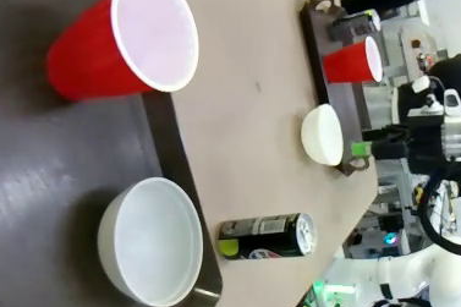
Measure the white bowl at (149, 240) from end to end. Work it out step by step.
Physical size ≈ 11.4 cm
Edge pixels: (150, 179), (150, 305)
Size in the image = 305 − 179 = 126 px
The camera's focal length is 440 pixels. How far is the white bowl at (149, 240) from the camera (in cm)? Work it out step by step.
Distance = focal length × physical size ÷ size in the image = 440 × 11.4 ÷ 126 = 39.8 cm
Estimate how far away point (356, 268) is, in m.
1.111
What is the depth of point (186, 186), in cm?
46.3
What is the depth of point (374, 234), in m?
2.917
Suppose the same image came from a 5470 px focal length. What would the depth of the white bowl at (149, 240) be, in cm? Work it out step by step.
Distance = focal length × physical size ÷ size in the image = 5470 × 11.4 ÷ 126 = 494.9 cm
